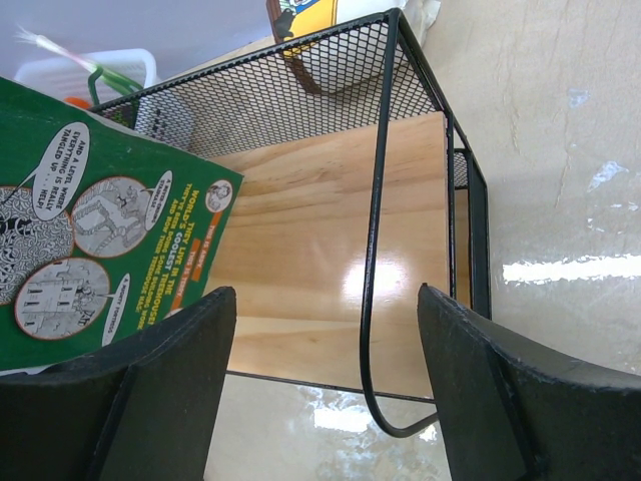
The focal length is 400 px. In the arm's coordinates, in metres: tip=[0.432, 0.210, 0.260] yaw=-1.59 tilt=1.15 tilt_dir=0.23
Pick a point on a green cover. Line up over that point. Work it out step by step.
Green cover: at (114, 215)
Spot straight below the gripper: (392, 304)
Offset right in the picture ≈ -0.119 m
Offset up in the picture ≈ 0.044 m
Picture right, in the arm's axes = (cos(yaw), sin(yaw)) = (cos(-1.59), sin(-1.59)) = (-0.019, -1.000)
Picture up, in the arm's axes = (-sin(yaw), cos(yaw)) = (1.000, -0.019)
Move = offset right × picture right + offset up × picture up = -0.119 × (-0.019, -1.000) + 0.044 × (1.000, -0.019) = (0.046, 0.118) m
Goal = tip + move = (0.432, 0.210) + (0.046, 0.118) = (0.478, 0.328) m
Length of the move = √(0.046² + 0.118²) = 0.127 m
Lined up before moving (within 0.02 m)? 0.127 ≥ 0.02, so no
